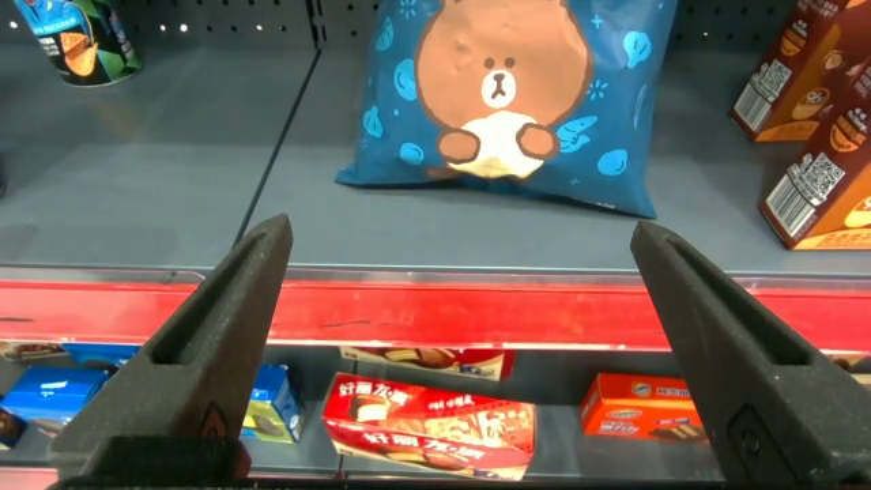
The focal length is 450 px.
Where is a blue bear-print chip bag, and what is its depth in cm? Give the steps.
Position in the image: (511, 94)
Endpoints: (367, 77), (653, 107)
Apparent size = √((653 - 367)² + (107 - 77)²) = 288 px
Physical size ≈ 16.1 cm
Depth = focal length × physical size / apparent size = 450 × 16.1 / 288 = 25.2 cm
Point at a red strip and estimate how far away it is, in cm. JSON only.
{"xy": [449, 312], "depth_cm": 27.2}
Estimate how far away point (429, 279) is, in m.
0.269
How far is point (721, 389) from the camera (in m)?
0.084
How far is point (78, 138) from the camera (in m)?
0.356
